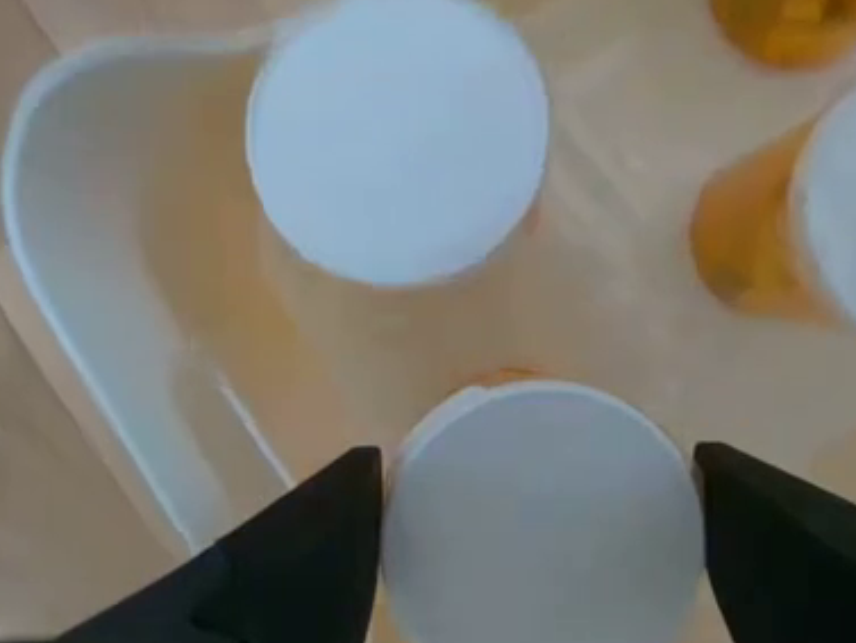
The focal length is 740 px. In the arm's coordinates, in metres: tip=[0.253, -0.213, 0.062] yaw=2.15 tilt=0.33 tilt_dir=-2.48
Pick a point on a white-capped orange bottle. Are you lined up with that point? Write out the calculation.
White-capped orange bottle: at (536, 535)
Going straight down, the gripper lands at: (549, 480)
Gap right in the image: about -0.002 m
Gap up in the image: about -0.005 m
Image right, in the arm's axes = (cos(yaw), sin(yaw)) = (cos(2.15), sin(2.15)) = (-0.547, 0.837)
Image up, in the arm's axes = (-sin(yaw), cos(yaw)) = (-0.837, -0.547)
Move = gap right * image right + gap up * image up = -0.002 * (-0.547, 0.837) + (-0.005) * (-0.837, -0.547) = (0.005, 0.001) m
Goal = tip + move = (0.253, -0.213) + (0.005, 0.001) = (0.258, -0.212) m
Length of the move = sqrt(0.005^2 + 0.001^2) = 0.005 m
Lined up (within 0.02 m)? 0.005 < 0.02, so yes
